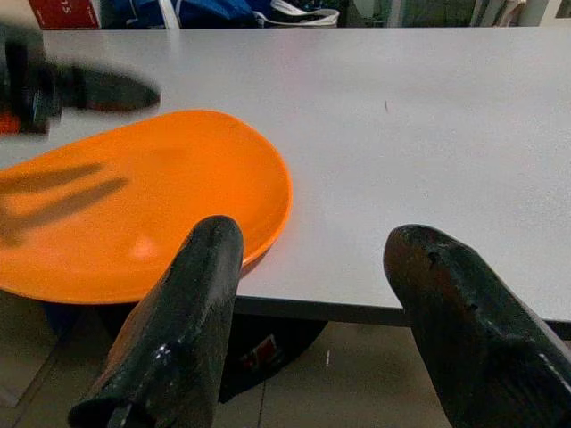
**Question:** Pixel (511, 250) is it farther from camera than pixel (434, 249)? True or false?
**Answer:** true

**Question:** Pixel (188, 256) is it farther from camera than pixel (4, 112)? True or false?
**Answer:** false

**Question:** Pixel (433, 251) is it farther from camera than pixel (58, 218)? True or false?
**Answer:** false

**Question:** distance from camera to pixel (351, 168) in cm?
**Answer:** Measured from the camera, pixel (351, 168) is 28.0 cm away.

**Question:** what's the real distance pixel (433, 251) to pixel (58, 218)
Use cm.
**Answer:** The 3D distance between pixel (433, 251) and pixel (58, 218) comes to 25.3 cm.

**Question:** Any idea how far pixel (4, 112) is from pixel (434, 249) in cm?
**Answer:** Measured in 3D, the distance from pixel (4, 112) to pixel (434, 249) is 21.7 cm.

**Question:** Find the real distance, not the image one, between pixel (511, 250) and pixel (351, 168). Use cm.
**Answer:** The Euclidean distance from pixel (511, 250) to pixel (351, 168) measures 12.2 cm.

